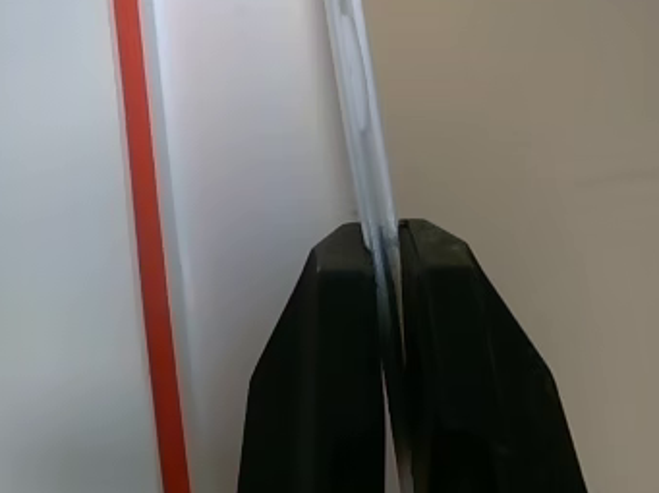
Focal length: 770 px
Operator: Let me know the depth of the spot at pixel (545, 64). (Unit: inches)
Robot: 5.7 inches.
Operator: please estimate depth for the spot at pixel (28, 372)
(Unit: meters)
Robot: 0.135 meters.
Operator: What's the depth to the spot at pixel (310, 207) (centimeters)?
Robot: 13.4 centimeters.
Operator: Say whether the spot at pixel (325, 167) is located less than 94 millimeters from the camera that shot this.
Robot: No.
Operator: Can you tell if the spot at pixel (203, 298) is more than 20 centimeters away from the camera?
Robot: No.
